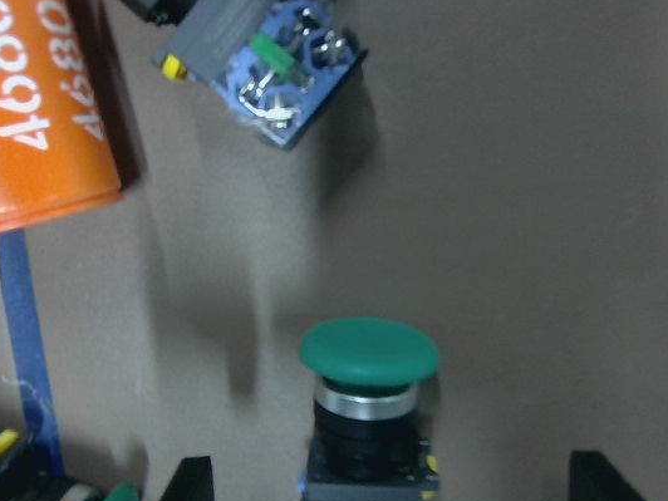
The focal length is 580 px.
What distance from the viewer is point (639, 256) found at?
0.176 metres

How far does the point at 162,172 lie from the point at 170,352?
5.6cm

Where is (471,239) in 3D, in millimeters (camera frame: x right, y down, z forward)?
(42, -3, 176)

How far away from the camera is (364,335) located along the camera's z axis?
16.4 centimetres

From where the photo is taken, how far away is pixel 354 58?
0.468 feet

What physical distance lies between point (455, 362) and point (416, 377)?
0.035 meters

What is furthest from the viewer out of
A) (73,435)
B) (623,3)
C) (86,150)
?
(73,435)

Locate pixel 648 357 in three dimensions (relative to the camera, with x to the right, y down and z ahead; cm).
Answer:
(9.8, 3.3, 18.0)

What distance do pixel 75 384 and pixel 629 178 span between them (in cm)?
18.2

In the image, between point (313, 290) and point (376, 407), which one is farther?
point (313, 290)

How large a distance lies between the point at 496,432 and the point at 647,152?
97 mm

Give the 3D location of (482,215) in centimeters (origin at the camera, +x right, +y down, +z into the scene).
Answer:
(4.5, -1.1, 17.5)

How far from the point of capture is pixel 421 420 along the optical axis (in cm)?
18.4

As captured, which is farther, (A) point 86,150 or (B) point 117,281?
(B) point 117,281

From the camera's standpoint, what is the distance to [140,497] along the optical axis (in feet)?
0.622

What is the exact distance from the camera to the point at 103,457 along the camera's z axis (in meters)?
0.188

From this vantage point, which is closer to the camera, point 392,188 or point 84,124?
point 84,124

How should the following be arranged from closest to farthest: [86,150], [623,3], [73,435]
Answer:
1. [86,150]
2. [623,3]
3. [73,435]

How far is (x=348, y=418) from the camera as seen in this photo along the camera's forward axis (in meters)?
0.151

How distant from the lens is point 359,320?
0.176m

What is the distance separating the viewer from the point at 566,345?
18.0 cm

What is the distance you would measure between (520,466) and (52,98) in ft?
0.560

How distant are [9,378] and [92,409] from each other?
0.028 m
